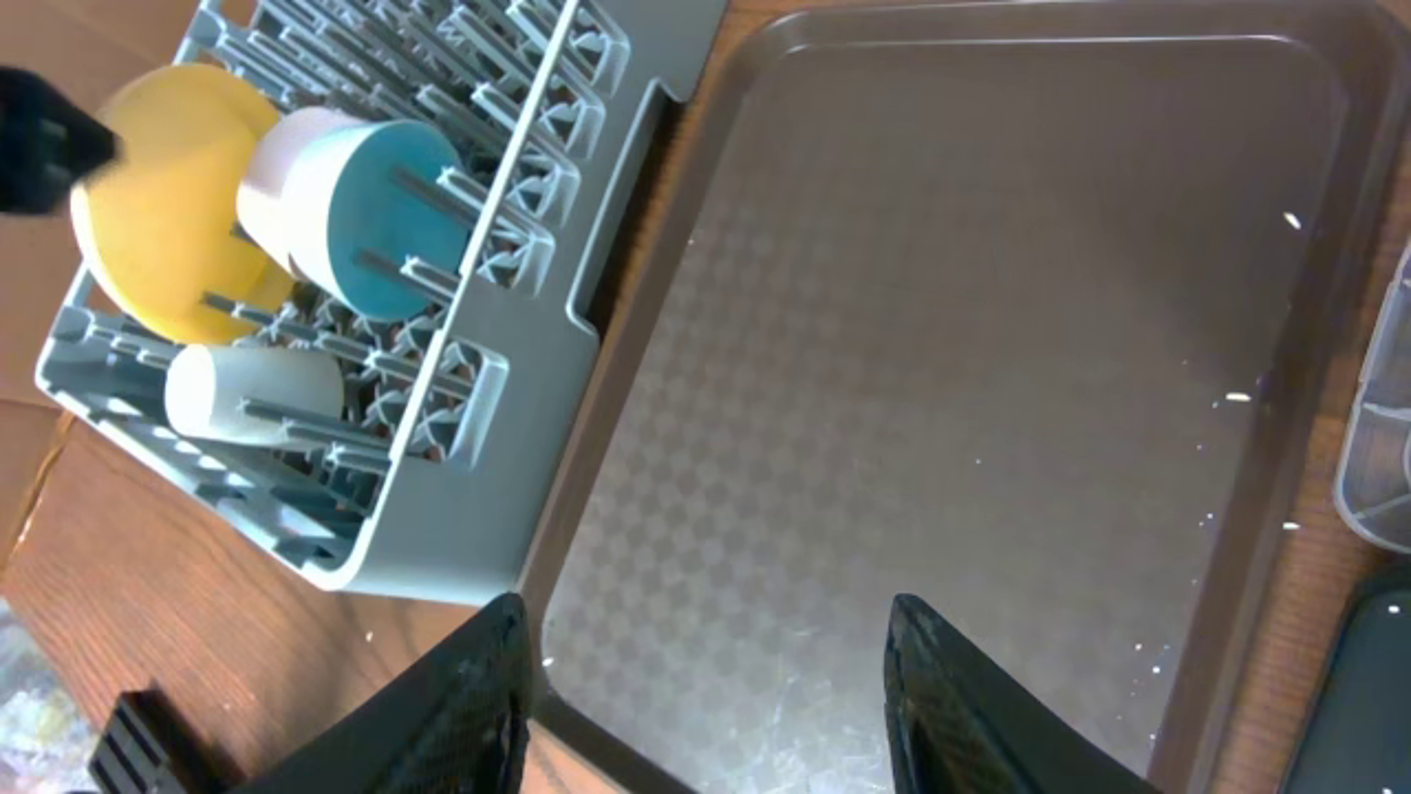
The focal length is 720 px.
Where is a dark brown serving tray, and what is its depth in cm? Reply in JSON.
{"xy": [1017, 234], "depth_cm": 31.5}
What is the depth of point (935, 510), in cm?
30.1
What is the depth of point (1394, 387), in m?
0.236
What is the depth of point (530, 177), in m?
0.392
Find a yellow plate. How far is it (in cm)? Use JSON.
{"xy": [188, 117], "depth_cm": 42.7}
